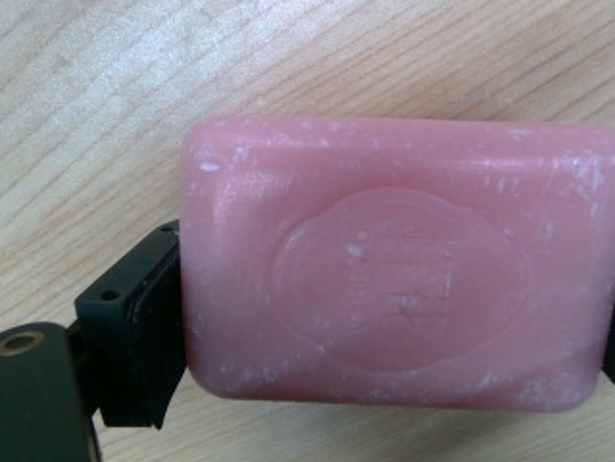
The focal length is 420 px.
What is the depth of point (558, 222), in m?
0.06
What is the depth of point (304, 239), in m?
0.07
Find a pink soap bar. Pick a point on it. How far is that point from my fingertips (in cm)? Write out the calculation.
Where the fingertips would meet: pixel (375, 238), depth ≈ 11.2 cm
Pink soap bar: pixel (402, 245), depth ≈ 6.5 cm
Forward = object depth - fingertip depth = 6.5 - 11.2 = -4.7 cm
Right of the fingertips ≈ 0.0 cm
Down from the fingertips ≈ 0.0 cm
Distance = √(forward² + right² + down²) = √((-4.7)² + 0.0² + 0.0²) = 4.7 cm
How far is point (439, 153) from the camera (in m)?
0.06
